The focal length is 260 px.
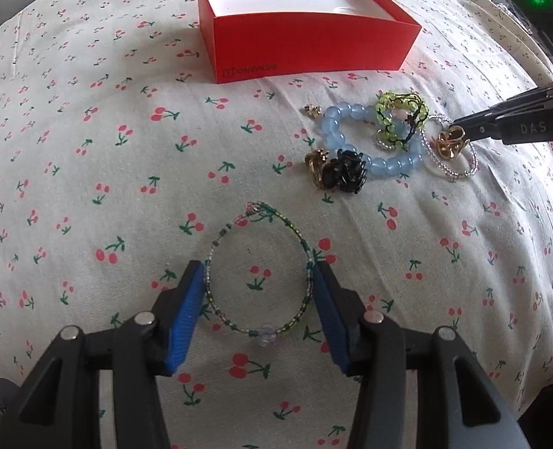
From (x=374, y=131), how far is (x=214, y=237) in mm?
127

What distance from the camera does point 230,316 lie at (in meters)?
0.115

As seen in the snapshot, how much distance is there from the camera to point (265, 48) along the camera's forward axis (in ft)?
0.481

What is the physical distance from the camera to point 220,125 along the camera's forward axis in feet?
0.481

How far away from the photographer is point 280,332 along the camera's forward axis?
113 millimetres

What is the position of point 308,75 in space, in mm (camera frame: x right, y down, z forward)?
(26, -114, 178)

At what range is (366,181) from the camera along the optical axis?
14.9 cm

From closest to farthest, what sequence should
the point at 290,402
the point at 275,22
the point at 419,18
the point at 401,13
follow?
the point at 290,402 → the point at 275,22 → the point at 401,13 → the point at 419,18

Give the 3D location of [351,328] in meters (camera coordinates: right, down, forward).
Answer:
(0.023, 0.032, 0.074)

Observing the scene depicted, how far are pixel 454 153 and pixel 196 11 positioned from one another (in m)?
0.274

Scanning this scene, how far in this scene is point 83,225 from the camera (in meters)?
0.118

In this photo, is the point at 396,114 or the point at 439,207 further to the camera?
the point at 396,114

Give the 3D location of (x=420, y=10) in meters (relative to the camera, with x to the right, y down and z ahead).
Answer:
(0.251, -0.341, 0.274)

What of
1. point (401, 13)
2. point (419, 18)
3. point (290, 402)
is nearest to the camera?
point (290, 402)

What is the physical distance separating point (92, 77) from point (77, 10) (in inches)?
7.39

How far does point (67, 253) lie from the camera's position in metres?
0.112

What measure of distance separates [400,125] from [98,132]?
20.9 centimetres

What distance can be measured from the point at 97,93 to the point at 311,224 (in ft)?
0.608

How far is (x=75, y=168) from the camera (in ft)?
0.417

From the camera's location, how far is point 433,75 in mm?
199

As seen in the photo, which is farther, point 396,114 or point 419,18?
point 419,18

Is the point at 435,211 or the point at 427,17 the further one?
the point at 427,17

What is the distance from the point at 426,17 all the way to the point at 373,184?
359mm
